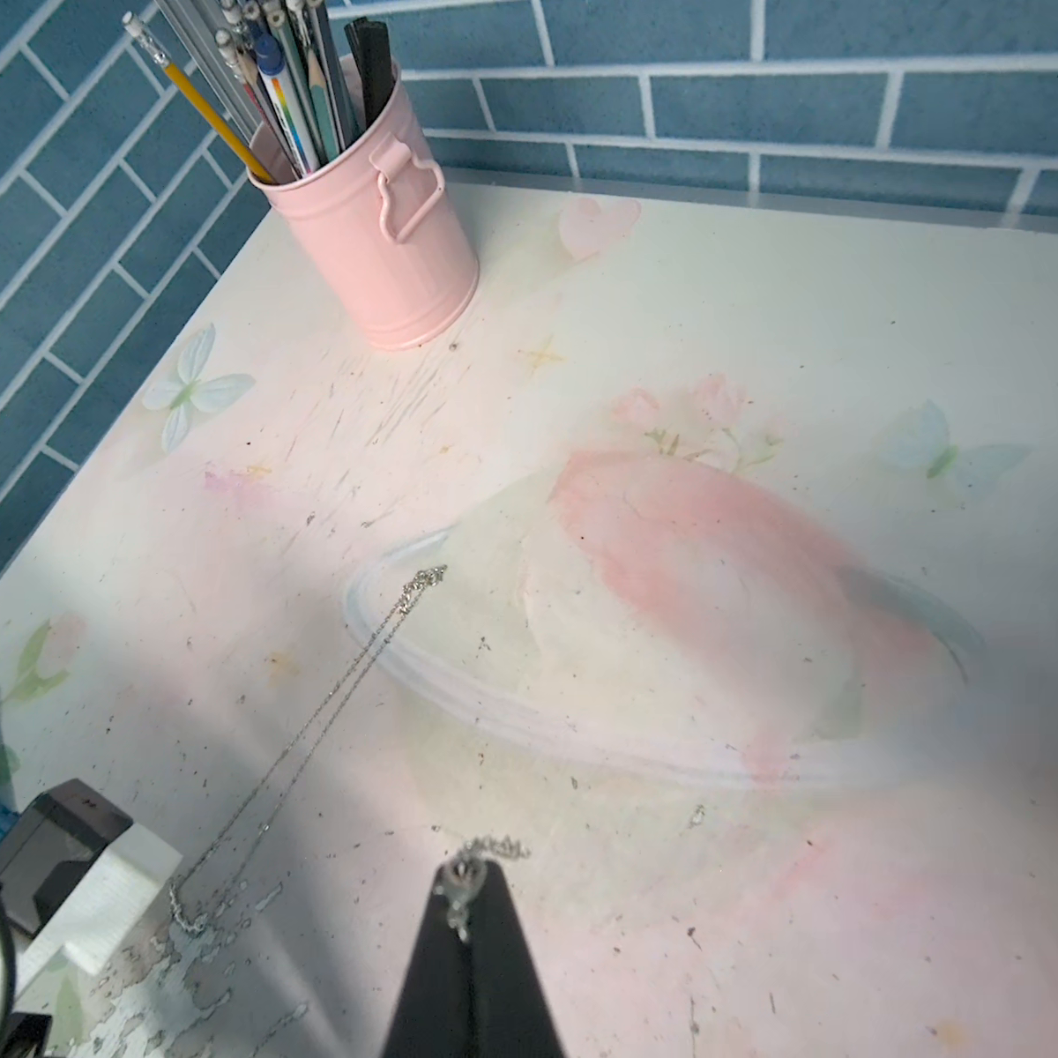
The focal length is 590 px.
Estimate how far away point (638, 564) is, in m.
0.279
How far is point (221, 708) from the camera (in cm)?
33.6
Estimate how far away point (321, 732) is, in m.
0.307
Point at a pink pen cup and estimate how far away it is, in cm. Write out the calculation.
Position in the image: (373, 222)
Opposite edges: (344, 151), (461, 313)
Span in pixels = sqrt((461 - 344)^2 + (313 - 151)^2) = 200 px
Actual span: about 11.5 cm
Distance from the camera = focal length * actual span / span in pixels = 590 * 11.5 / 200 = 33.9 cm
